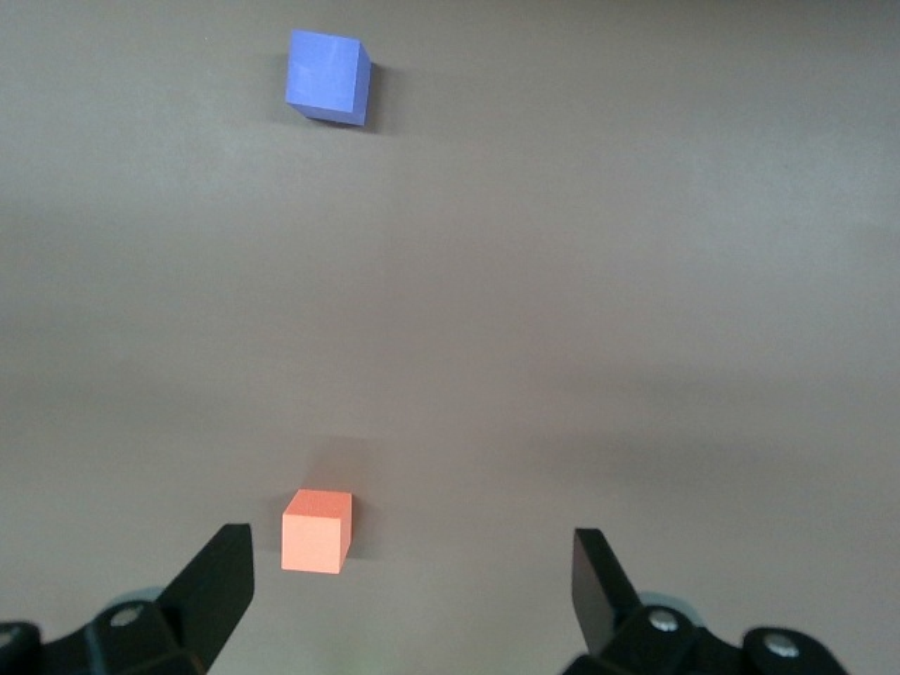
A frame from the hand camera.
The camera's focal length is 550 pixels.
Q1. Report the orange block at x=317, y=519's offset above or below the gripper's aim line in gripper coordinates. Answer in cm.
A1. down 16.8 centimeters

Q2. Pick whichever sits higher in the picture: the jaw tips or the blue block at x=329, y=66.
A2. the blue block at x=329, y=66

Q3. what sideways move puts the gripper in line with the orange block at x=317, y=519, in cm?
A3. left 12.5 centimeters

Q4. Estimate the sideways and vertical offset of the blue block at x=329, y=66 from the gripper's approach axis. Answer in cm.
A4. left 9.2 centimeters / up 25.7 centimeters

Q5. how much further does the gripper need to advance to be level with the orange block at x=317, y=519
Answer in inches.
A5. approximately 14.7 inches

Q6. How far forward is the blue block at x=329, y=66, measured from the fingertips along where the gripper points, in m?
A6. approximately 0.333 meters

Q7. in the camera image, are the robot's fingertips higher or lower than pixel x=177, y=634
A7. higher

